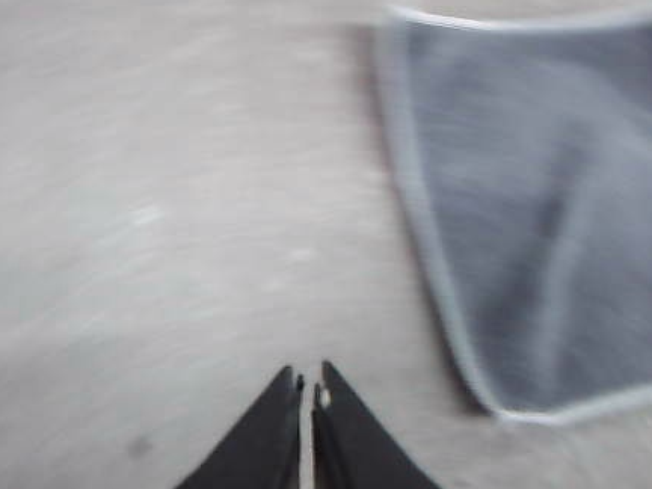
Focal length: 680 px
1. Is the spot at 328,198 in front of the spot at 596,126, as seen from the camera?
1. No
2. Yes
2
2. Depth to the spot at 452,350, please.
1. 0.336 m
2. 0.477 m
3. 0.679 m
1
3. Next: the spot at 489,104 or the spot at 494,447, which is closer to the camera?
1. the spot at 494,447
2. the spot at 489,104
1
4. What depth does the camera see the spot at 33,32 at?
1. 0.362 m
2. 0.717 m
1
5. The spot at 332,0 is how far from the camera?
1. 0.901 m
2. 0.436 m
2
